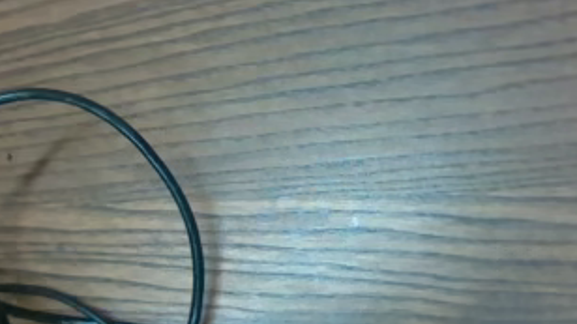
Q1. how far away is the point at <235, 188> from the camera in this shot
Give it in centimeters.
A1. 28.9

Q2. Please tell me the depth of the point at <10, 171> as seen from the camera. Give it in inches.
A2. 11.9

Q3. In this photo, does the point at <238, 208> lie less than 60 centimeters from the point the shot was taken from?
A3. Yes.

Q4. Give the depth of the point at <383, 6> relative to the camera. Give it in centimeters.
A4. 30.0

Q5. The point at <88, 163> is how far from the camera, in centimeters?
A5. 29.9

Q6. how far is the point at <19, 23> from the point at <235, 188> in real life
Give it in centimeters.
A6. 14.8

